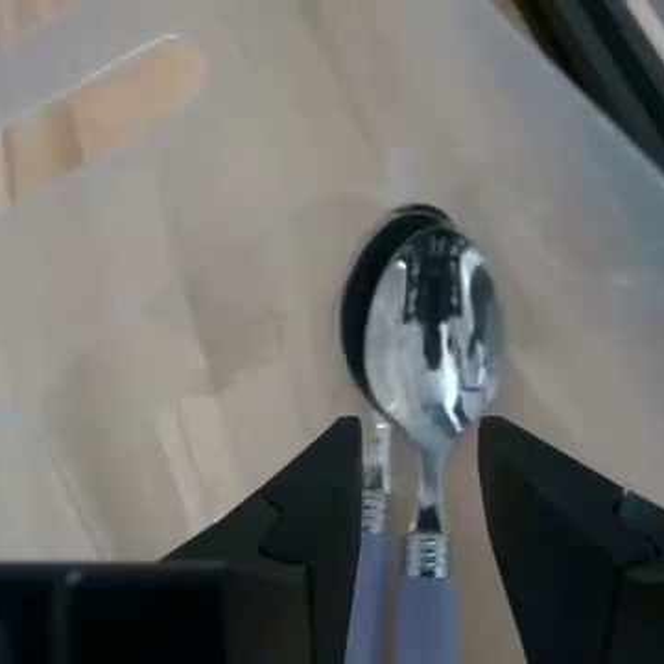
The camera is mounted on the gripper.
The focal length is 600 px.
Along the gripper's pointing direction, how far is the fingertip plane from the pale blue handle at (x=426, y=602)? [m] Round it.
0.01 metres
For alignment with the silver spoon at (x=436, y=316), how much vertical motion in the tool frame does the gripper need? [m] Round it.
Up by 0.01 metres
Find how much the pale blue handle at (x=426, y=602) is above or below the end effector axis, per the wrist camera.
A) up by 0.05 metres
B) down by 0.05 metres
B) down by 0.05 metres
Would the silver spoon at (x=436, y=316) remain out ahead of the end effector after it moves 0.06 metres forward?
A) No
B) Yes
A) No
